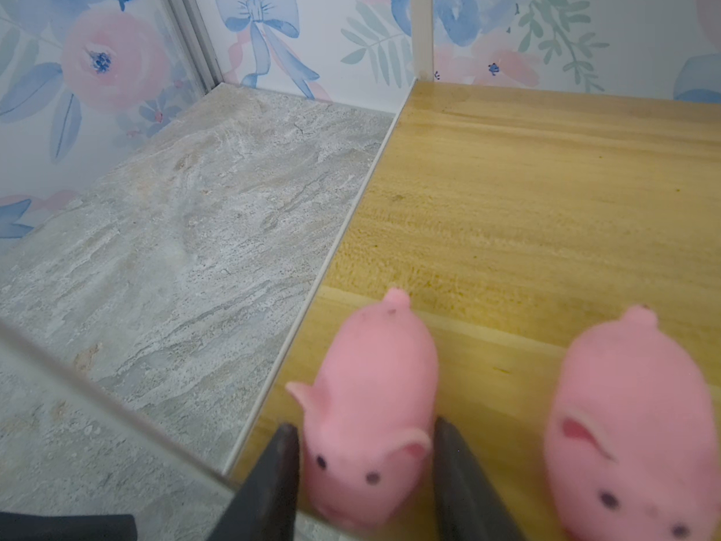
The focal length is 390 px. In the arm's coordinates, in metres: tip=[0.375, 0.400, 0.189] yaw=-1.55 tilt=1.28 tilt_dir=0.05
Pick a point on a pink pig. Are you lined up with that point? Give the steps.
Pink pig: at (644, 492)
Where the gripper would land if lowered vertically: (361, 444)
Error right in the image ≈ 0.054 m
Error up in the image ≈ -0.015 m
Image right, in the arm's axes = (cos(yaw), sin(yaw)) = (cos(-1.55), sin(-1.55)) = (0.021, -1.000)
Image up, in the arm's axes = (-sin(yaw), cos(yaw)) = (1.000, 0.021)
Move = error right × image right + error up × image up = 0.054 × (0.021, -1.000) + (-0.015) × (1.000, 0.021) = (-0.014, -0.054) m
New position = tip + move = (0.375, 0.400) + (-0.014, -0.054) = (0.361, 0.346) m
Distance to move = √((-0.014)² + (-0.054)²) = 0.056 m
Lined up (within 0.02 m)? 0.056 ≥ 0.02, so no
